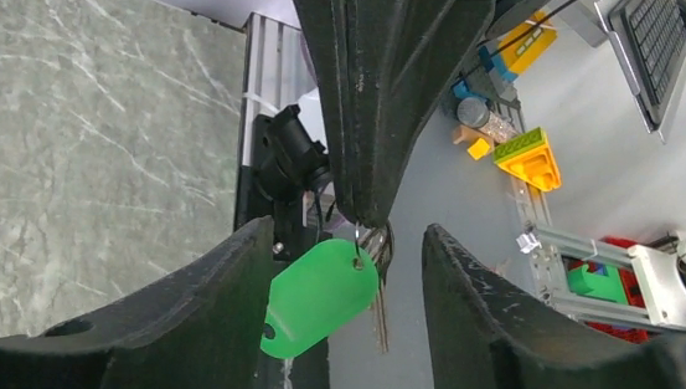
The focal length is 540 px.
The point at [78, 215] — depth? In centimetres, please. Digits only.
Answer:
55.0
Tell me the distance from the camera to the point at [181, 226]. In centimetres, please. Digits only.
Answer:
60.0
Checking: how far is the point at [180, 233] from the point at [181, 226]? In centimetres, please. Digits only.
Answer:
0.7
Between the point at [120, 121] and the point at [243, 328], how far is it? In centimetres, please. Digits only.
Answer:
56.7
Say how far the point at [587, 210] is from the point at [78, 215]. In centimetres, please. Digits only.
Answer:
171.8
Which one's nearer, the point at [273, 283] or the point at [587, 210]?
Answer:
point at [273, 283]
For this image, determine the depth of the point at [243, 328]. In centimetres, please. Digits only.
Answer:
11.7
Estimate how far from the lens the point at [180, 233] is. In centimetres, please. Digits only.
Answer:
59.8
